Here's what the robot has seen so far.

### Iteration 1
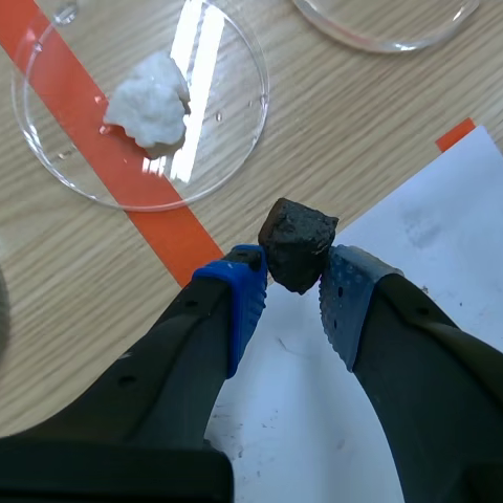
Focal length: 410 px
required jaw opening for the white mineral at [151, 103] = 2.5 centimetres

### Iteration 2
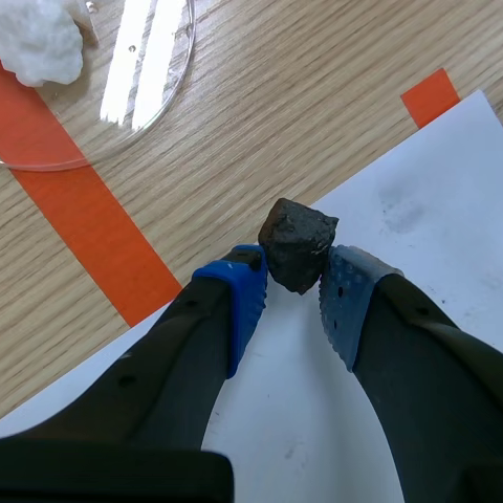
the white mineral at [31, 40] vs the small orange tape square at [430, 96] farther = the small orange tape square
